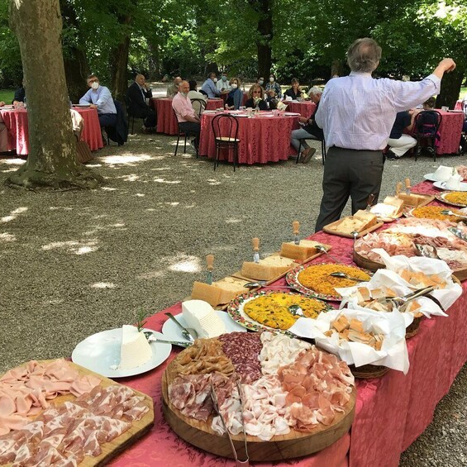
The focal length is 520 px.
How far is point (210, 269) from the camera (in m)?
2.246
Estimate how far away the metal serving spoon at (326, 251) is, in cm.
272.5
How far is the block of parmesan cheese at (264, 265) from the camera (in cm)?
247.1
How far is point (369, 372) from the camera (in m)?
1.641
